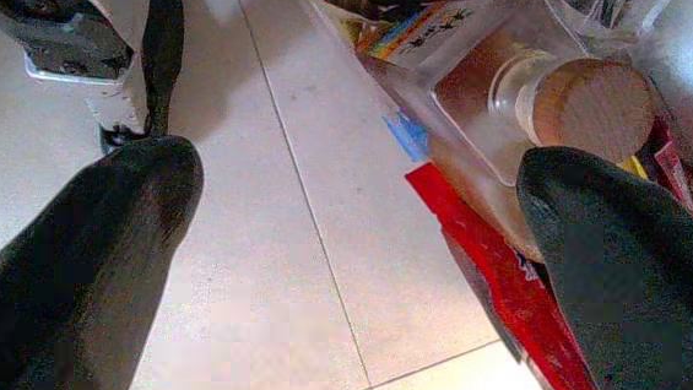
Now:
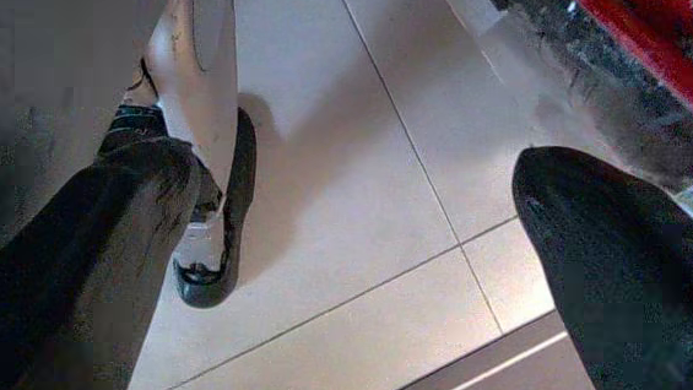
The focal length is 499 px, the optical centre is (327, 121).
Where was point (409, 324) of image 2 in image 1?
out of view
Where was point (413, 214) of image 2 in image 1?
[303, 359]
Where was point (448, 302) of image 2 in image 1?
out of view
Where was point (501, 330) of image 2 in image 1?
out of view
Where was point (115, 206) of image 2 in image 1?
on the gripper
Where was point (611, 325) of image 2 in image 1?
on the gripper
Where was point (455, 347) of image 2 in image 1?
out of view
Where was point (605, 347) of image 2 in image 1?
on the gripper
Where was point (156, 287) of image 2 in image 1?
on the gripper
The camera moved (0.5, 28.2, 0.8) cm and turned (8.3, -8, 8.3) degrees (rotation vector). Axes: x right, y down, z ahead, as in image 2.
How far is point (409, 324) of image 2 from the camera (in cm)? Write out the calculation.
Same point in image 1: out of view, so can't triangulate
Estimated depth ≈ 57.6 cm
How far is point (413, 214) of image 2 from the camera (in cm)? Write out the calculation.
Same point in image 1: (303, 359)
Lens distortion: small
With the camera's turn undone = (303, 359) rotated by (-8.3, 8, -8.3) degrees = (417, 453)
Disparity in y = 453 - 214 = 239 px
Pixels from centre = 453 - 121 = 332 px
Depth = (focal length × move down - pixels from centre × move ahead) / disparity = (499 × 28.2 - 332 × 0.8) / 239 = (14071.8 - 265.6) / 239 = 13806.2 / 239 = 57.8 cm
